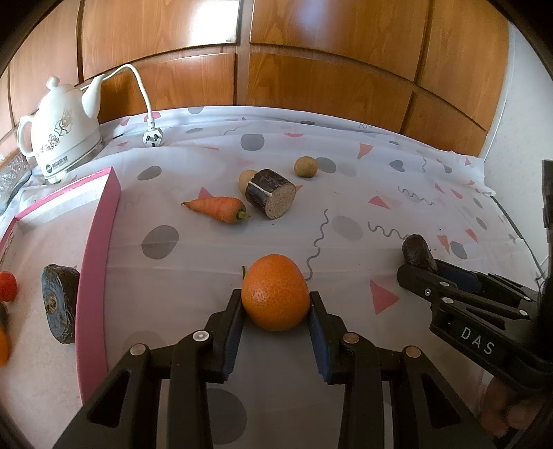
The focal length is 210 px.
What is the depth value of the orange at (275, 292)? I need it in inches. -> Somewhere near 4 in.
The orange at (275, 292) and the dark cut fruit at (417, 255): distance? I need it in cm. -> The distance is about 12 cm.
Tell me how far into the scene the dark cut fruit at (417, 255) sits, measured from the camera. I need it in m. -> The camera is 0.14 m from the dark cut fruit at (417, 255).
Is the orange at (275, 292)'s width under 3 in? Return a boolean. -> True
